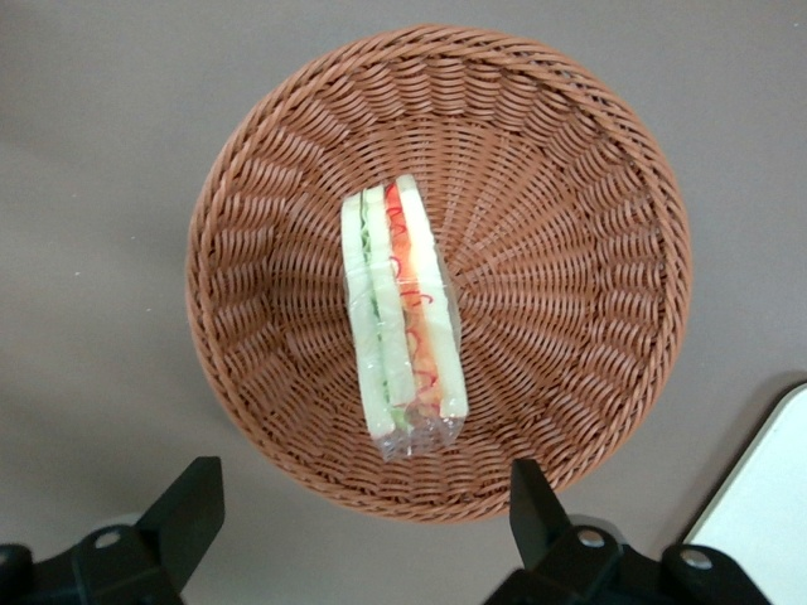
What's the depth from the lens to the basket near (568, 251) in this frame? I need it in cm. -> Approx. 31.6 cm.
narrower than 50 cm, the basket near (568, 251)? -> Yep.
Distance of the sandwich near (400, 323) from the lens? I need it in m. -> Approx. 0.236 m.
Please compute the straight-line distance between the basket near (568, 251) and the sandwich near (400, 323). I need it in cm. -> Approx. 14.1 cm.
